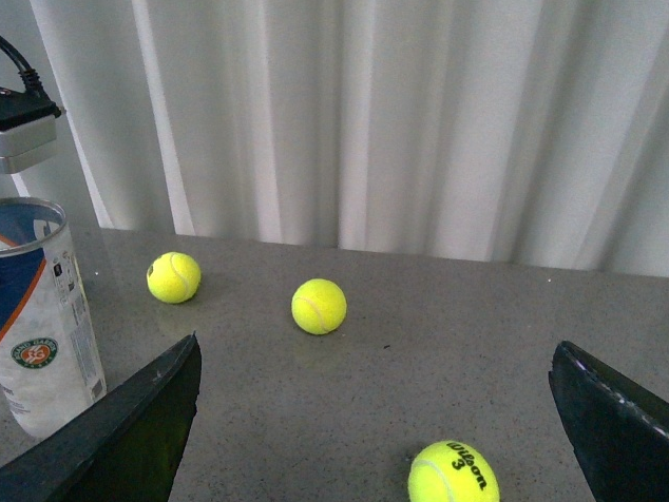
Input: Given 500 millimetres, is the can at [39, 325] nearer the camera than that? True or false?
Output: true
Input: Given 200 millimetres, is the point at [217, 441] nearer the camera than that? True or false?
Output: false
Input: Given 1000 millimetres, is the point at [466, 321] nearer the camera than that? True or false?
Output: true
